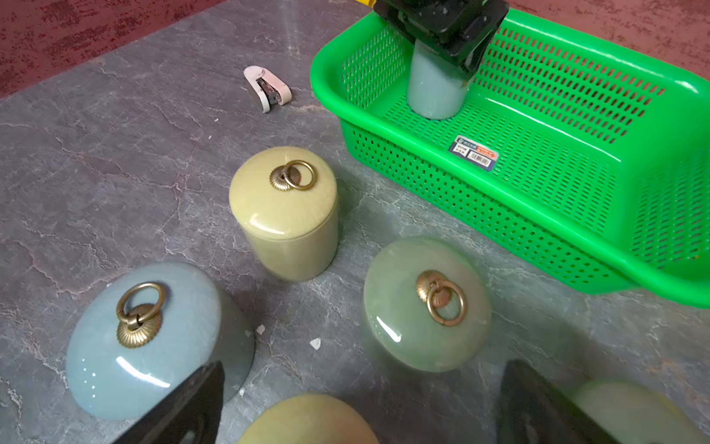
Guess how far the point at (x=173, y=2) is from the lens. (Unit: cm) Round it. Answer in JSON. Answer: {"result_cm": 53}
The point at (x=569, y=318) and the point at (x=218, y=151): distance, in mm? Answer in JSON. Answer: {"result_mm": 401}
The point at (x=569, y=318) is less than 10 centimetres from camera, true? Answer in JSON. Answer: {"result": false}
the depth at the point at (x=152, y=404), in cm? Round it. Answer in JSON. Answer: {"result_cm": 15}
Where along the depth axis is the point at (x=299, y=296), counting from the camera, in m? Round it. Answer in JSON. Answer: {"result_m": 0.27}
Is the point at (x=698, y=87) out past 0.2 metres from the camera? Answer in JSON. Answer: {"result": true}
